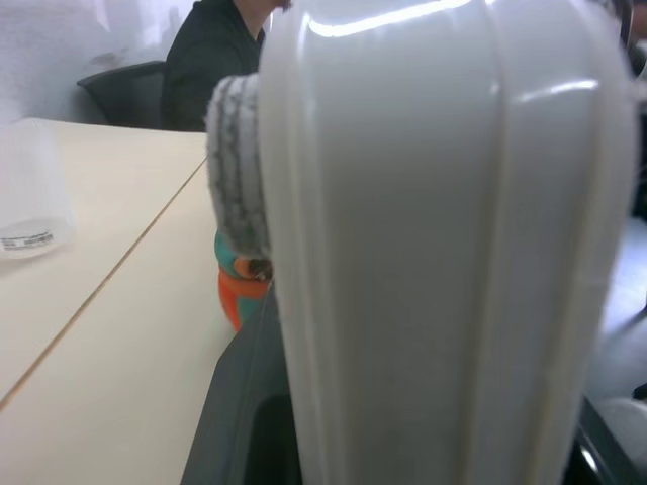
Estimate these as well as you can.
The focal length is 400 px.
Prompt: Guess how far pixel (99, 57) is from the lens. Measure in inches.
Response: Close to 32.8 inches.

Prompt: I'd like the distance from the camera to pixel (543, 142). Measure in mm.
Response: I'd estimate 48 millimeters.

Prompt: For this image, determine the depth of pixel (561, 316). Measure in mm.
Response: Pixel (561, 316) sits about 54 millimeters away.

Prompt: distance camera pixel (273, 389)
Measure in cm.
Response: I'd estimate 5.9 centimeters.

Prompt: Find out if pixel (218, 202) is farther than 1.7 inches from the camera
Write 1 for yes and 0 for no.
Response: 1

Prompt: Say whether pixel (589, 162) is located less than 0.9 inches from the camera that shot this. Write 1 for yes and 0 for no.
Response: 0

